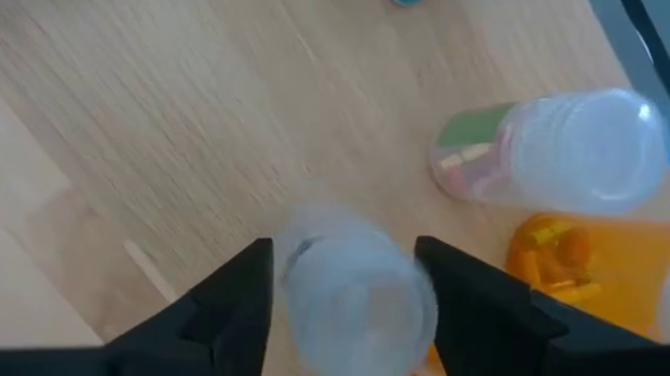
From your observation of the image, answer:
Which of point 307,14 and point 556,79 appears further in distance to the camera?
point 556,79

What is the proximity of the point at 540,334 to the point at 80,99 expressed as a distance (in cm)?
13.4

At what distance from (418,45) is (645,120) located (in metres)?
0.075

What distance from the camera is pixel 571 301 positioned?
153mm

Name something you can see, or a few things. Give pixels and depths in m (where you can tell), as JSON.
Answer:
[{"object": "shelf", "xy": [155, 125], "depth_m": 0.129}, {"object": "clear bottle", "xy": [562, 150]}, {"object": "orange bottle", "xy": [626, 277], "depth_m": 0.126}]

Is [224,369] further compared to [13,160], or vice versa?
[13,160]

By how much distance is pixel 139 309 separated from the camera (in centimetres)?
26.7

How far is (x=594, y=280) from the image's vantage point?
14.5 cm

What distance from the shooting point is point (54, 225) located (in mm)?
250

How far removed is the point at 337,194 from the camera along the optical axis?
5.80 inches

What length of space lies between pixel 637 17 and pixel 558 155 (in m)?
1.608

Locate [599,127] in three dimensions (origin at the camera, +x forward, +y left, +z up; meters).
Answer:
(0.100, -0.062, 0.014)

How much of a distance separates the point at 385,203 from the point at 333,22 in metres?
0.067

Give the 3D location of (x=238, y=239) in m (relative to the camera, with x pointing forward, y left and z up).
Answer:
(0.139, 0.033, -0.018)

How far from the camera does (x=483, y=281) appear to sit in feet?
0.267

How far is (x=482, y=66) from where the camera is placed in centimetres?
16.0

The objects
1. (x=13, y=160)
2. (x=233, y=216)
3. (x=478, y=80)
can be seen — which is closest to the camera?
(x=233, y=216)

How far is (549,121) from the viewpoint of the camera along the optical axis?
0.102 metres
